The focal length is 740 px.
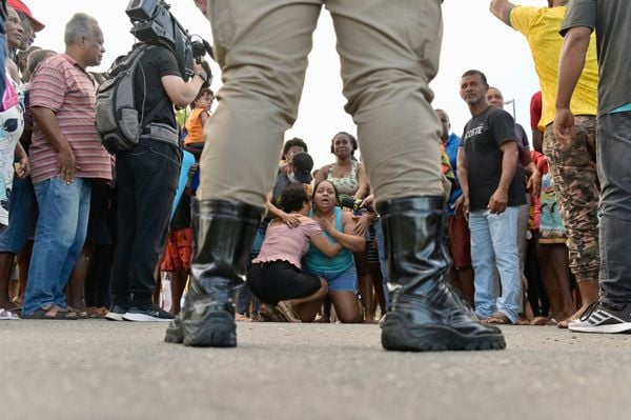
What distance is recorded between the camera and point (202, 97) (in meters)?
6.35

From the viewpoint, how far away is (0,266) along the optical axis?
4289 millimetres

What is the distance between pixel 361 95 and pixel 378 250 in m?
3.97

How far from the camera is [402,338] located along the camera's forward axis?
155 centimetres

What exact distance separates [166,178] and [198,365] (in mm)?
2924

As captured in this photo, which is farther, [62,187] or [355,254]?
[355,254]

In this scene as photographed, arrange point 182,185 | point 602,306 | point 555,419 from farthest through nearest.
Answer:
point 182,185
point 602,306
point 555,419

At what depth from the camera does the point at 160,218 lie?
13.0ft

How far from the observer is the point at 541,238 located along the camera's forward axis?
5.07 metres

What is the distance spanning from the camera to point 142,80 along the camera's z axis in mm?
4023

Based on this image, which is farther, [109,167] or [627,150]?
[109,167]

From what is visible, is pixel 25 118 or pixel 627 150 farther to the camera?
pixel 25 118

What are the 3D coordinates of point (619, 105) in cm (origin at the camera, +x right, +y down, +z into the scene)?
(124, -42, 302)

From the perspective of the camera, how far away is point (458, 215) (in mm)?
5590

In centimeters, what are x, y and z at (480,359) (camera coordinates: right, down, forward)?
(29, 27, 133)

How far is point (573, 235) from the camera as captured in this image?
3668 millimetres

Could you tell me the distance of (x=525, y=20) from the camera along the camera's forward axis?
415cm

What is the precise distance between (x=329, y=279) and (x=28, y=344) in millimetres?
3993

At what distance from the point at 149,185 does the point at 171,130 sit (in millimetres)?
367

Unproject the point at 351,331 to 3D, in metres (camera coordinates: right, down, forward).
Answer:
(0.15, 0.50, 3.07)

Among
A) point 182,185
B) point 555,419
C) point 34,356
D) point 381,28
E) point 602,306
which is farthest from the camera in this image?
point 182,185

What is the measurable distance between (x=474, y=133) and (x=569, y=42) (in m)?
1.86

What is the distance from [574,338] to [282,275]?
9.56 feet
